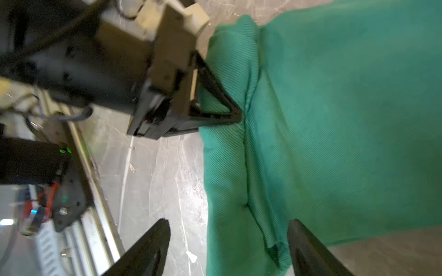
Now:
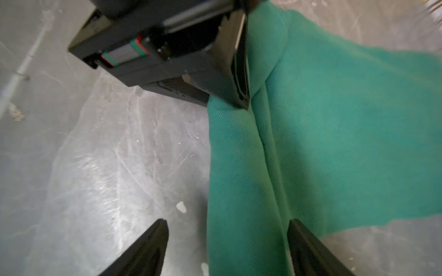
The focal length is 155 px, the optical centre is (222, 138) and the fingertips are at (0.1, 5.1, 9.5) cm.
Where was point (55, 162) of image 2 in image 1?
[149, 192]
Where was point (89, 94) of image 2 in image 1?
[158, 148]
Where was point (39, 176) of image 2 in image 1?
[145, 201]
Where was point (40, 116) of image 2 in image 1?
[141, 167]
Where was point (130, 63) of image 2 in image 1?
[148, 131]
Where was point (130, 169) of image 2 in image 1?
[184, 191]
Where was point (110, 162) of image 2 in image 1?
[173, 187]
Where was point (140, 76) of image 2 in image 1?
[156, 135]
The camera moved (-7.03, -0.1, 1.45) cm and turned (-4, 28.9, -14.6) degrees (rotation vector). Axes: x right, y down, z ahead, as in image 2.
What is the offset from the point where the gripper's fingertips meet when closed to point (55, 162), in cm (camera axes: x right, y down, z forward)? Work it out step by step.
In image 1: (149, 192)
Lens distortion: small
Corrected for the turn = (149, 192) rotated by (4, -28.9, 14.6) degrees = (-8, 163)
Shift in x = -8 − 55 = -63 px
Pixels from centre = -8 − 222 = -230 px
Depth = (focal length × move right − pixels from centre × move ahead) / shift = (155 × (-7.03) − (-230) × 1.45) / (-63) = (-1089.65 − (-333.5)) / (-63) = -756.15 / (-63) = 12.0 cm
Right of the camera ≈ -13.0 cm
Down from the camera ≈ 1.7 cm
From the fingertips = (right, down, depth) − fingertips = (-13.0, 1.7, 12.0) − (0.1, 5.1, 9.5) = (-13.1, -3.4, 2.5) cm
Between the fingers? no
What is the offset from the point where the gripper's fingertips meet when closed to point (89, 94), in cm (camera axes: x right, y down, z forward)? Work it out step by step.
In image 1: (158, 148)
Lens distortion: small
Corrected for the turn = (158, 148) rotated by (4, -28.9, 14.6) degrees = (30, 101)
Shift in x = 30 − 89 = -59 px
Pixels from centre = 30 − 222 = -192 px
Depth = (focal length × move right − pixels from centre × move ahead) / shift = (155 × (-7.03) − (-192) × 1.45) / (-59) = (-1089.65 − (-278.4)) / (-59) = -811.25 / (-59) = 13.8 cm
Right of the camera ≈ -11.9 cm
Down from the camera ≈ -3.7 cm
From the fingertips = (right, down, depth) − fingertips = (-11.9, -3.7, 13.8) − (0.1, 5.1, 9.5) = (-12.0, -8.8, 4.3) cm
Between the fingers? no
